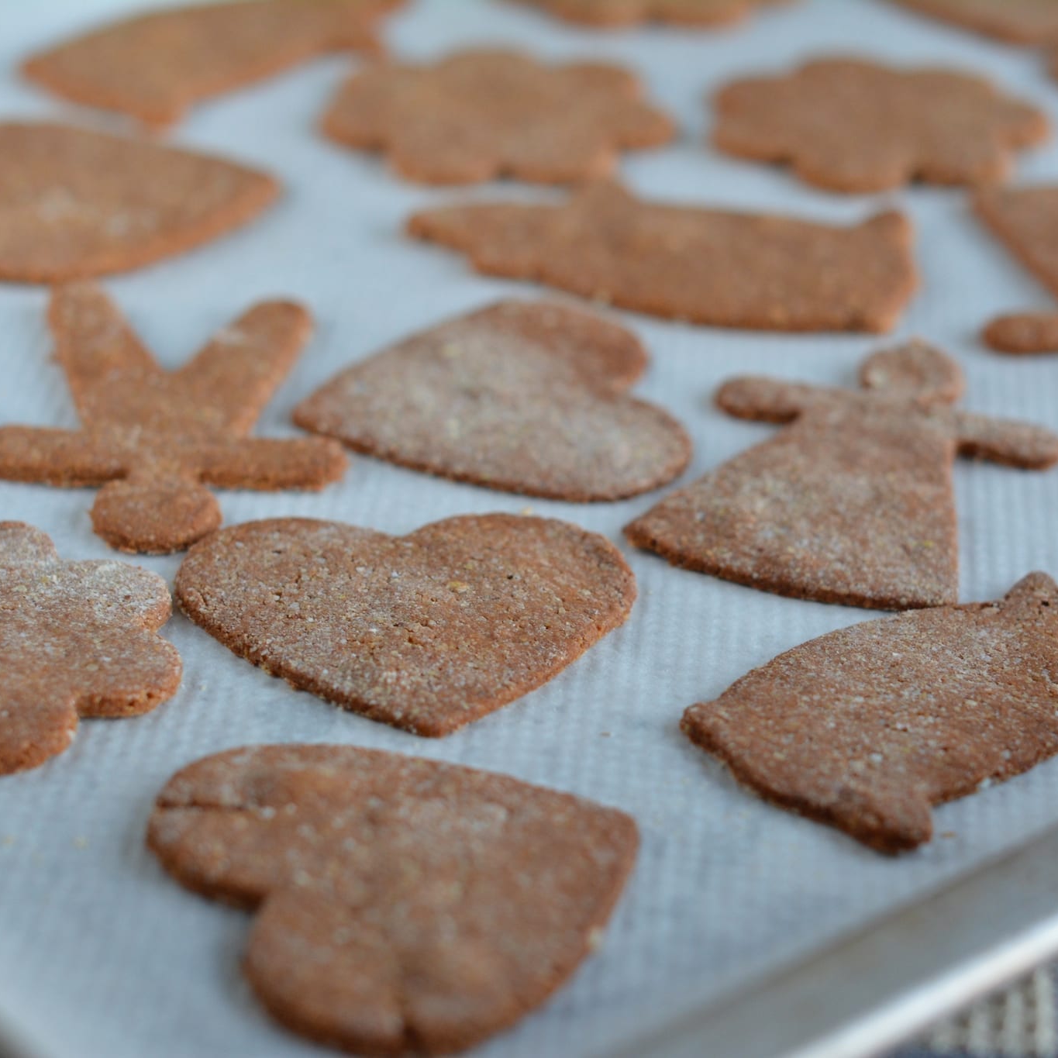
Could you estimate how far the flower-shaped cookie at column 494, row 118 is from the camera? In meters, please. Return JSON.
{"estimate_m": 0.414}
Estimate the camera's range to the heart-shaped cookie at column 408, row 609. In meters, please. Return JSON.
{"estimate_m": 0.296}
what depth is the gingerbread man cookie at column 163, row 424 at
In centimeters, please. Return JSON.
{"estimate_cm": 32.8}
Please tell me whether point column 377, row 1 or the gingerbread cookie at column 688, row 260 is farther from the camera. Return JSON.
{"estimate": "point column 377, row 1"}
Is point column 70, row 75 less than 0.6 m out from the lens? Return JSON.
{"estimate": true}
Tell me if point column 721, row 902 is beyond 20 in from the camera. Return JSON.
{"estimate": false}
